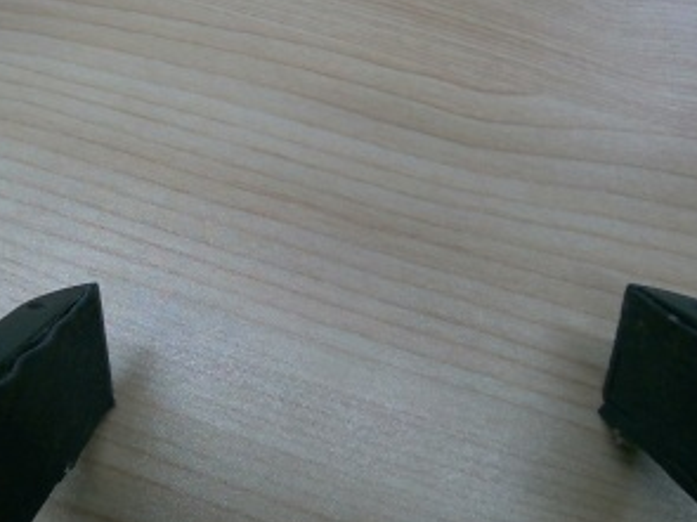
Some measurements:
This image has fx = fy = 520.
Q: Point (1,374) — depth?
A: 2.3 inches
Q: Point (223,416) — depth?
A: 3.6 inches
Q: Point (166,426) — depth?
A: 3.5 inches
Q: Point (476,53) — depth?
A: 5.5 inches
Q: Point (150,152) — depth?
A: 4.6 inches
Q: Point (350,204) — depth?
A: 4.5 inches
